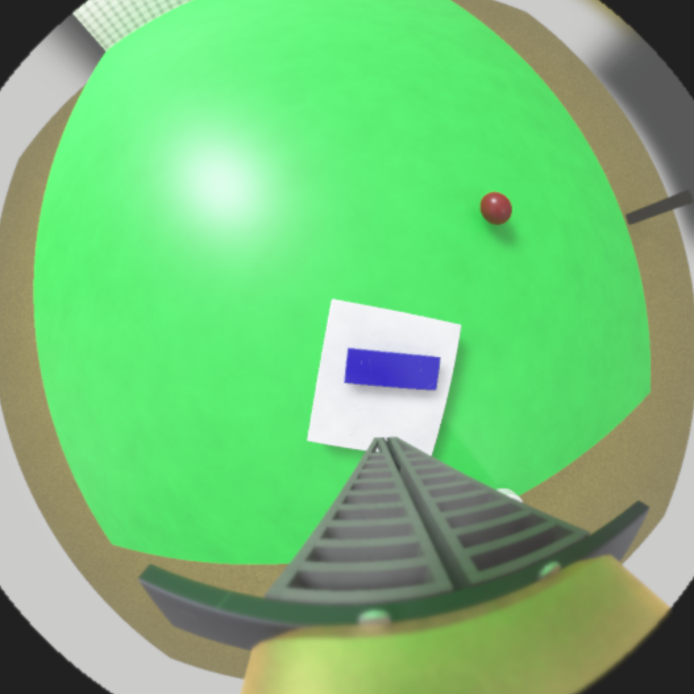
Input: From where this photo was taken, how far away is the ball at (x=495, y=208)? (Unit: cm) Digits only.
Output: 22.6
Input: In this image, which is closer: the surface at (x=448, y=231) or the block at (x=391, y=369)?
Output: block at (x=391, y=369)
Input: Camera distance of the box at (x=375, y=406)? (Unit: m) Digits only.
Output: 0.241
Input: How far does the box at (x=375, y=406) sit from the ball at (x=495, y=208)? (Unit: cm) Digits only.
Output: 24.4
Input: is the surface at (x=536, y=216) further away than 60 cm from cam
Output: no
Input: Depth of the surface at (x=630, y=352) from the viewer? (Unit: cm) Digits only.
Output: 27.3
